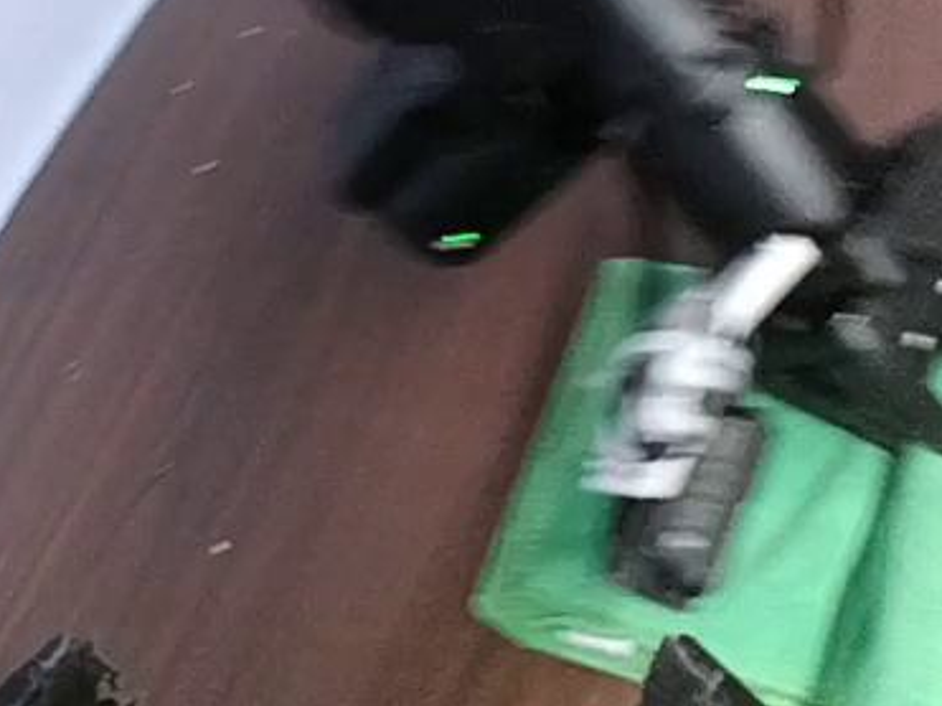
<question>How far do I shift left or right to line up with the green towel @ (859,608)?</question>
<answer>right 14.4 cm</answer>
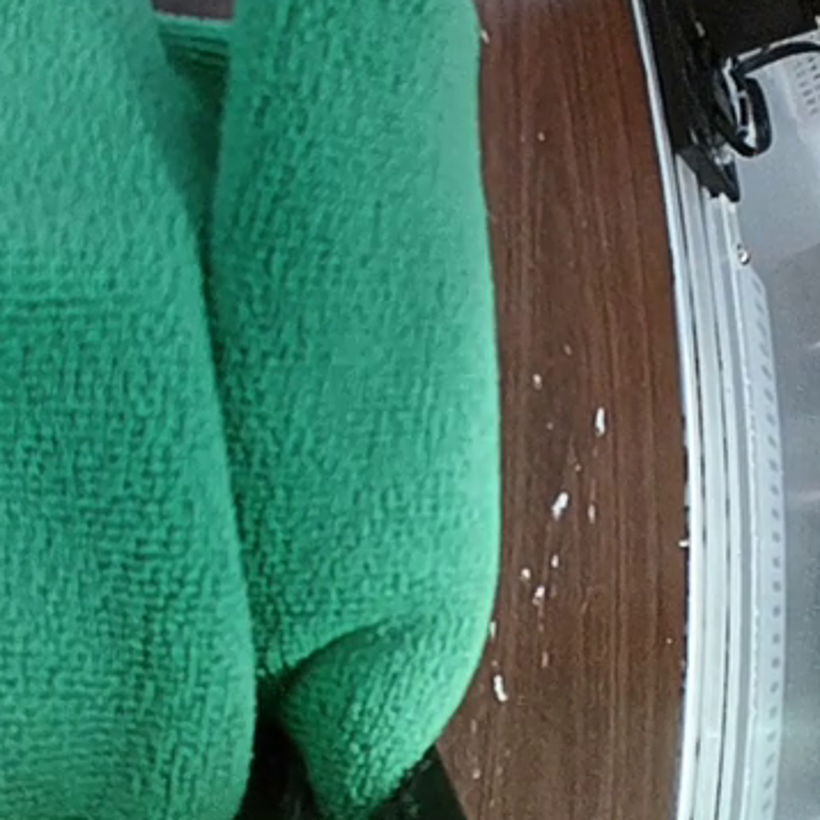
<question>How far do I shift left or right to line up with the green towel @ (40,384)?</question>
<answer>left 2.8 cm</answer>
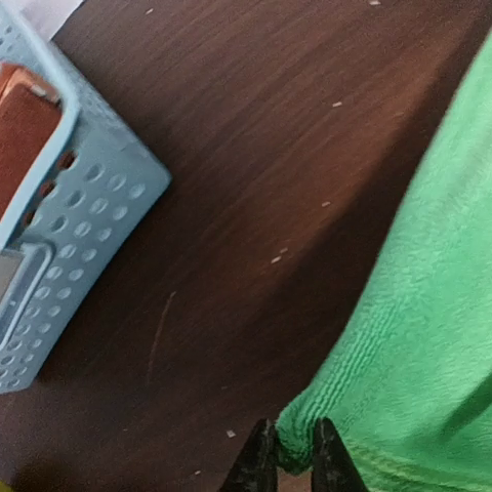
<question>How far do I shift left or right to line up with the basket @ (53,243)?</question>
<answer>left 11.1 cm</answer>
